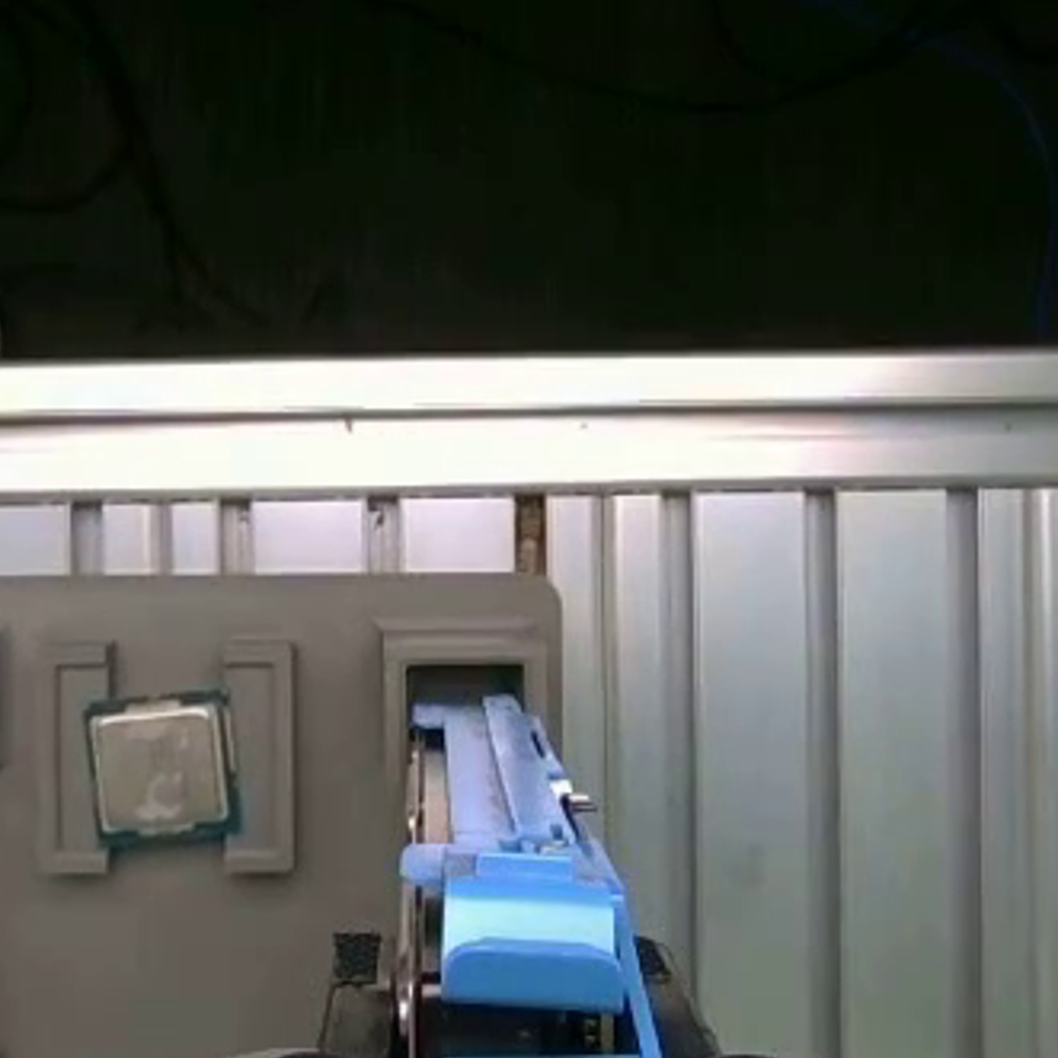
I'm wondering whether the processor chip seen at x=161, y=755 is less wide than 2 centimetres.
1: No
2: Yes
1: No

What depth does the camera see the processor chip seen at x=161, y=755 at?
1: 59.0 centimetres
2: 108.6 centimetres
3: 199.9 centimetres
4: 32.1 centimetres
4: 32.1 centimetres

